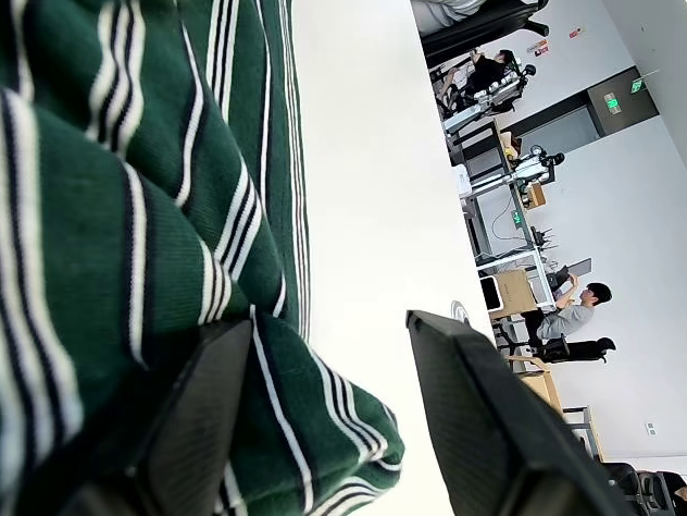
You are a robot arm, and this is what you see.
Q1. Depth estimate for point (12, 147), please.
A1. 55 mm

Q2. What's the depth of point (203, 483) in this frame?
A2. 64 mm

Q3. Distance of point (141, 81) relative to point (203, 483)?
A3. 96 mm

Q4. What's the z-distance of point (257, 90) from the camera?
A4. 142 mm

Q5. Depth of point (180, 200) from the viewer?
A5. 90 mm

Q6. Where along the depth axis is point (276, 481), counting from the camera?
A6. 80 mm

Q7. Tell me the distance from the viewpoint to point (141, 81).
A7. 86 mm

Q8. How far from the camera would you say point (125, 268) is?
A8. 70 mm

